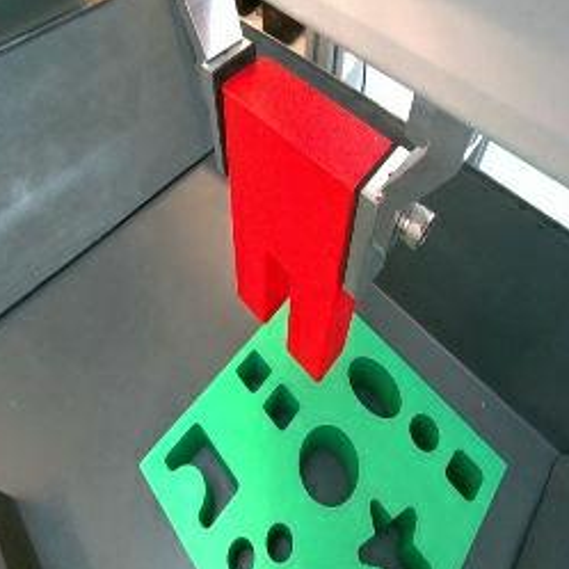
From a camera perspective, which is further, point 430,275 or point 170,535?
point 430,275

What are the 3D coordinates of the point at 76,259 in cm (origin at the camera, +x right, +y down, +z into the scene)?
(-28.0, -2.5, 47.0)

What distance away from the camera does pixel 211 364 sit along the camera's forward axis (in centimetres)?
40.4

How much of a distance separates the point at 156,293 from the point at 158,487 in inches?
7.83

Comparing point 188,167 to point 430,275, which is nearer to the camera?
point 430,275

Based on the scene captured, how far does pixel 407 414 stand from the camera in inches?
12.98

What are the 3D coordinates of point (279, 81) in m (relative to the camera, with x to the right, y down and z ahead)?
(-0.002, -0.057, 0.132)

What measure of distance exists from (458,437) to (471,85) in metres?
0.310

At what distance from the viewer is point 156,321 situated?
42.8 centimetres

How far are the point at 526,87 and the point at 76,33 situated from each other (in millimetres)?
541

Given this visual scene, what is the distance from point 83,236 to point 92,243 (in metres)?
0.013

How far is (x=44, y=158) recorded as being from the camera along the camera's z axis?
442 millimetres

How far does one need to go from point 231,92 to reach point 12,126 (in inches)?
17.08

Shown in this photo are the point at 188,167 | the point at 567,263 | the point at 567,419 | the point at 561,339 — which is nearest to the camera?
the point at 567,263

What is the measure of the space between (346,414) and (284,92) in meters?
0.252

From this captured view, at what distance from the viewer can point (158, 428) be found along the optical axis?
1.216 ft

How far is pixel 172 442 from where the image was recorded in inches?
12.43

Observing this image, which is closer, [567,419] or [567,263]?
[567,263]

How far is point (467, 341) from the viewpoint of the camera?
0.393 meters

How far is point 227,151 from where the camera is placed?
0.477 feet

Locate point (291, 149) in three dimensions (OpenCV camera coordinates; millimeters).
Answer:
(2, -33, 117)

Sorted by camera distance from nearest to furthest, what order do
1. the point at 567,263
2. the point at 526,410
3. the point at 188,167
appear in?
the point at 567,263
the point at 526,410
the point at 188,167

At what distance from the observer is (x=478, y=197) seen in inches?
12.76
